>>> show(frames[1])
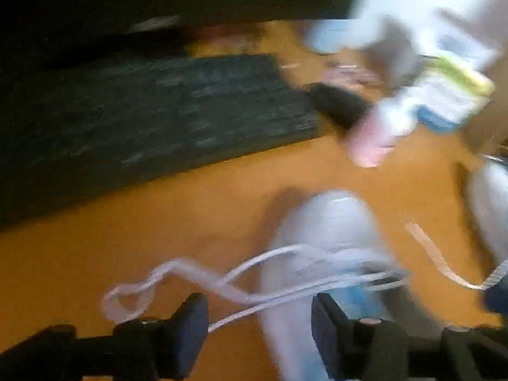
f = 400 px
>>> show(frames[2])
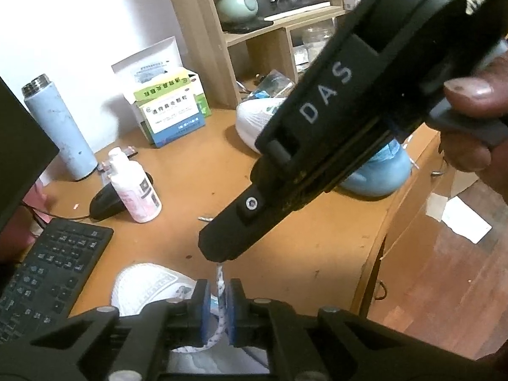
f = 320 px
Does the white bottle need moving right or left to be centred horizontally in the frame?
right
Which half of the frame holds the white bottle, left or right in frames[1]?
right
